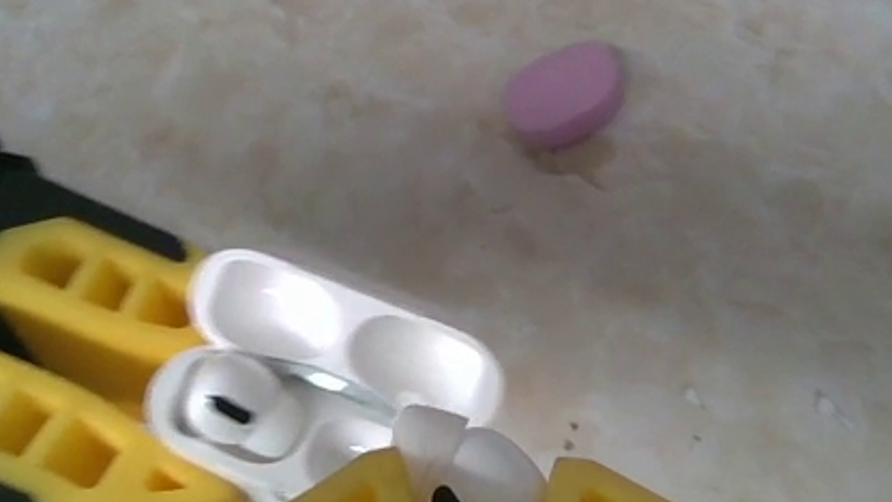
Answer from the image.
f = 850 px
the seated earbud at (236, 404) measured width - 2.0 centimetres.
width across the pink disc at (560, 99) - 5.8 centimetres.
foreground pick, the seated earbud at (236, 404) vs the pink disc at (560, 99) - The seated earbud.
